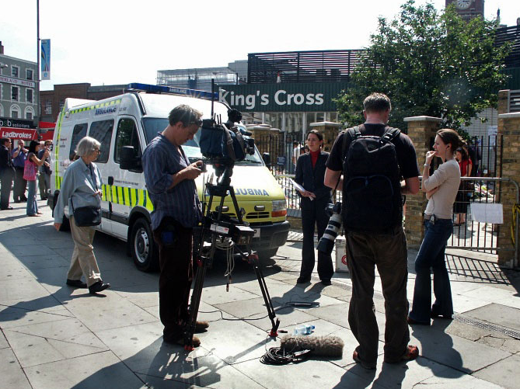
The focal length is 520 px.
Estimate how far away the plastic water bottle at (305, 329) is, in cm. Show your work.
Opposite edges: (293, 329), (314, 329)
True size ≈ 19.0 cm
Size in the image = 314 − 293 = 21 px
Distance = focal length × true size ÷ size in the image = 520 × 19.0 ÷ 21 = 470.5 cm
